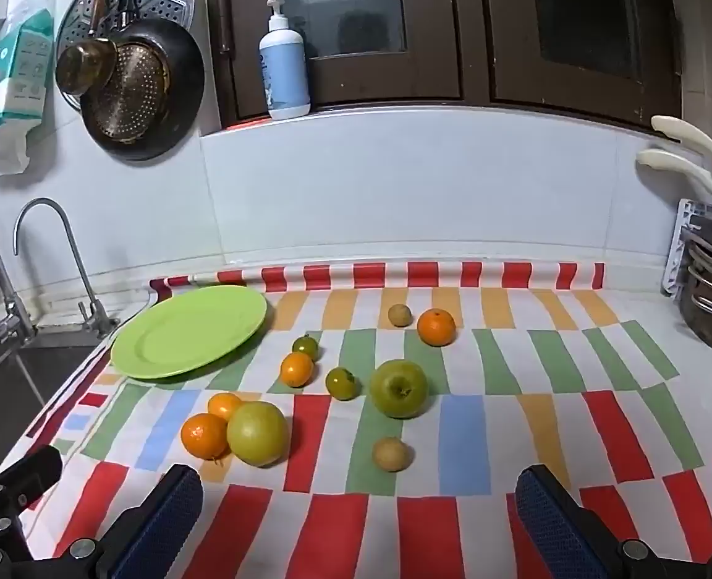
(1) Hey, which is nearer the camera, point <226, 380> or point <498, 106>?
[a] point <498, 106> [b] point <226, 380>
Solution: b
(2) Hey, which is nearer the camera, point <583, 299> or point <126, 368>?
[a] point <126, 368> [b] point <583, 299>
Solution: a
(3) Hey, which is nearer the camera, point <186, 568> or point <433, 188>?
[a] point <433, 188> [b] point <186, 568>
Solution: b
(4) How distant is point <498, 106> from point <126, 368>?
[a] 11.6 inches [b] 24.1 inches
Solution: b
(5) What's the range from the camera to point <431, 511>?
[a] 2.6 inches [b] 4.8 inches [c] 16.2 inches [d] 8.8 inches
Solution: d
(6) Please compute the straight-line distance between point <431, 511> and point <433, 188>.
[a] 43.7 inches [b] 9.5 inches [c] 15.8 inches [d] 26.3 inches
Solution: c
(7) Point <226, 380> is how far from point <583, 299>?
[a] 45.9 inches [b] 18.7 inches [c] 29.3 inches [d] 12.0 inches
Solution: b
